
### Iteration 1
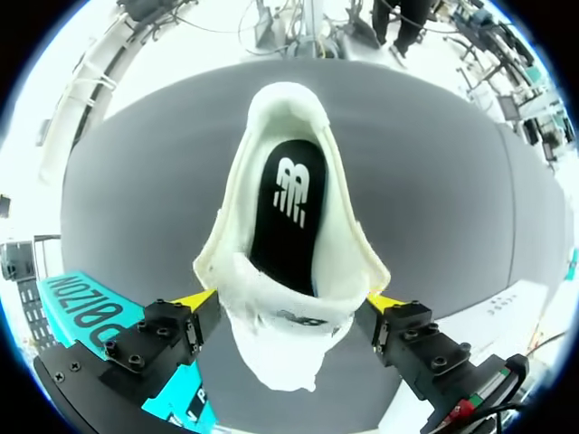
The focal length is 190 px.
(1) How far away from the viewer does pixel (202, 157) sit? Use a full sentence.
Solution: The camera depth at pixel (202, 157) is 21.7 cm.

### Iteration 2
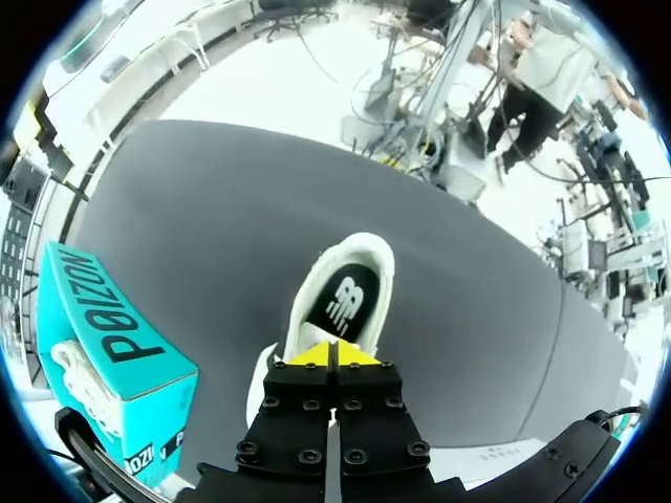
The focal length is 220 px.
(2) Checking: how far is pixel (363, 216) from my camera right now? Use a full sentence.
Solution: Seen from the camera, pixel (363, 216) lies at a depth of 30.3 cm.

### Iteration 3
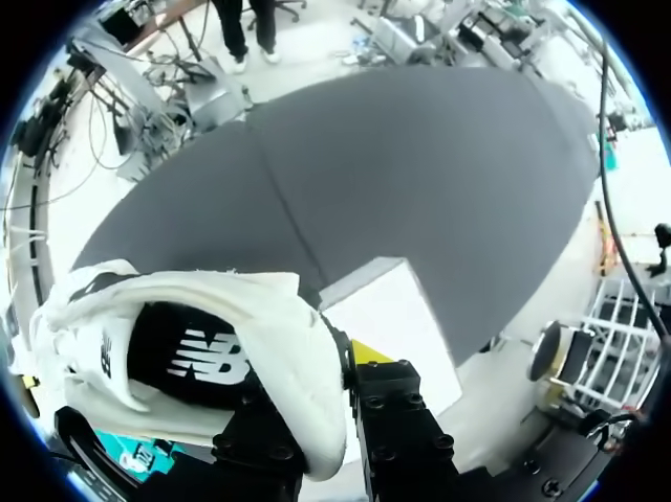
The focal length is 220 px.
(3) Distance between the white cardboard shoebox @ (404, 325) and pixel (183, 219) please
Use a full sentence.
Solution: The distance from the white cardboard shoebox @ (404, 325) to pixel (183, 219) is 40.4 cm.
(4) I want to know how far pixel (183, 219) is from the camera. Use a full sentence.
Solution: The picture puts pixel (183, 219) at a depth of 33.0 cm.
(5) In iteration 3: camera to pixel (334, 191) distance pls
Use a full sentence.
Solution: The estimated depth of pixel (334, 191) from the camera is 35.9 cm.
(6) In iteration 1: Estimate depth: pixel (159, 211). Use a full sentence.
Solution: The camera depth at pixel (159, 211) is 22.0 cm.

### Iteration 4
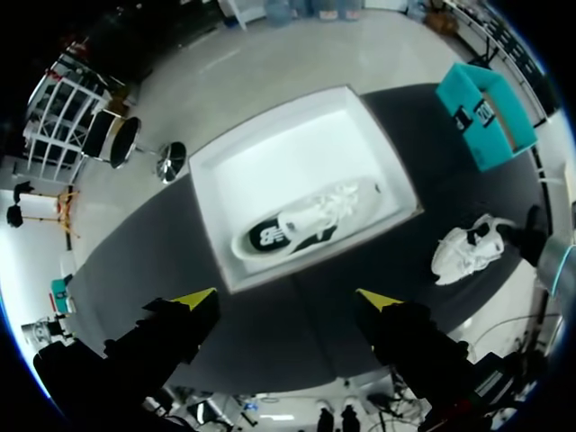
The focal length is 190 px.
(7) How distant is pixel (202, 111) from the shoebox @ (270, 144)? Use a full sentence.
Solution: From the shoebox @ (270, 144) to pixel (202, 111) it is 143.0 cm.
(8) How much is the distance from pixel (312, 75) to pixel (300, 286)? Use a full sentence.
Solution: Taking depth into account, pixel (312, 75) and pixel (300, 286) are 152.6 cm apart.
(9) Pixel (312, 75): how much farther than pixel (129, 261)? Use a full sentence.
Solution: The camera's distance to pixel (312, 75) is greater than its distance to pixel (129, 261) by 68.0 cm.
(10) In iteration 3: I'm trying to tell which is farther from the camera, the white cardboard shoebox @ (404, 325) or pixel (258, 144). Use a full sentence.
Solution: Of the two, the white cardboard shoebox @ (404, 325) and pixel (258, 144), the farther is pixel (258, 144).
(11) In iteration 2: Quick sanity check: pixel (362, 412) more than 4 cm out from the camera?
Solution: yes
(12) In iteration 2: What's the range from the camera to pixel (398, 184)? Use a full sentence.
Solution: Relative to the camera, pixel (398, 184) sits at a depth of 31.9 cm.
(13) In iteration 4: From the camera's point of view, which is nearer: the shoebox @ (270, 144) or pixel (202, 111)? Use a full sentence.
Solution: Of the shoebox @ (270, 144) and pixel (202, 111), the shallower in depth is the shoebox @ (270, 144).
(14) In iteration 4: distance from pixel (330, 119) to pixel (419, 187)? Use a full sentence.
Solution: The direct distance between pixel (330, 119) and pixel (419, 187) works out to 26.7 cm.
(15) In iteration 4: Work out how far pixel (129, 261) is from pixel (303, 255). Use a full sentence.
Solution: distance from pixel (129, 261) to pixel (303, 255) is roughly 63.0 cm
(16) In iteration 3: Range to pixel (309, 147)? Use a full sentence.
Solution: The estimated depth of pixel (309, 147) from the camera is 35.3 cm.
